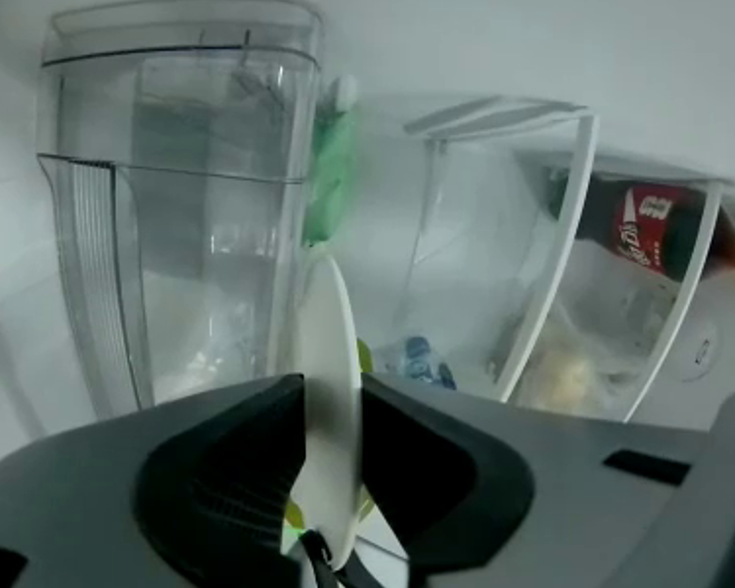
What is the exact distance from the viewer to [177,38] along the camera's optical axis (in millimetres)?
72

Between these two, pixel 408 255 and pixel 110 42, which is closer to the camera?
pixel 110 42

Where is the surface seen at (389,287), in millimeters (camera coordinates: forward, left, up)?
(480, -35, 11)

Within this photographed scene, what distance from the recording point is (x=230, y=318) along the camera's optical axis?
0.440 feet

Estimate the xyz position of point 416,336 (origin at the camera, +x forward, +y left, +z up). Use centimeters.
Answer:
(52.6, -8.5, -7.4)

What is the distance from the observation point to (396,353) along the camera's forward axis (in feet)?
1.72

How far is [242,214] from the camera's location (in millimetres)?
112

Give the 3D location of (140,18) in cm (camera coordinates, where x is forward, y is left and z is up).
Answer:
(6.3, 8.9, 10.6)

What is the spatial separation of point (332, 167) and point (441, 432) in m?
0.27

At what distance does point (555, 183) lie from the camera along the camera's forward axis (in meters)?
0.42

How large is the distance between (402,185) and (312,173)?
18.0 centimetres

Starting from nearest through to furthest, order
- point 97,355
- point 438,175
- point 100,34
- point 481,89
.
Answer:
point 100,34 < point 97,355 < point 481,89 < point 438,175

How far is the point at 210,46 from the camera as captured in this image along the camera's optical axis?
0.08 meters

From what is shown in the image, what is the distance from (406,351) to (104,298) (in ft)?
1.45

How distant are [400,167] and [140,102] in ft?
1.20

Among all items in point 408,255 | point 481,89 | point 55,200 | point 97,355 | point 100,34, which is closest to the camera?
point 100,34

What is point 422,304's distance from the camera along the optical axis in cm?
50.2

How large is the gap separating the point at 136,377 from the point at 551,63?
0.875ft

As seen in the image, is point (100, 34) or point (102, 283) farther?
point (102, 283)

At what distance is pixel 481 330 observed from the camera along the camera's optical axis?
0.54 meters

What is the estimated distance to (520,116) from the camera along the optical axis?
18.3cm

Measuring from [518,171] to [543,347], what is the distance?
277 millimetres

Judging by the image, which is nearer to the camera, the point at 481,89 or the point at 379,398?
the point at 379,398
